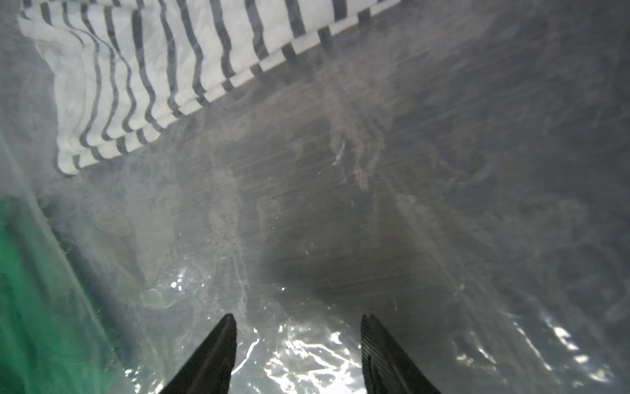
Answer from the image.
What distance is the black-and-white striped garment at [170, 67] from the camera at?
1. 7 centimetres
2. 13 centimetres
2
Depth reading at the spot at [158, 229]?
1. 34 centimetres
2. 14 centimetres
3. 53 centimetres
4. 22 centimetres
2
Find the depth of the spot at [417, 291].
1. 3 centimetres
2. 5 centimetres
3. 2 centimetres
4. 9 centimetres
4
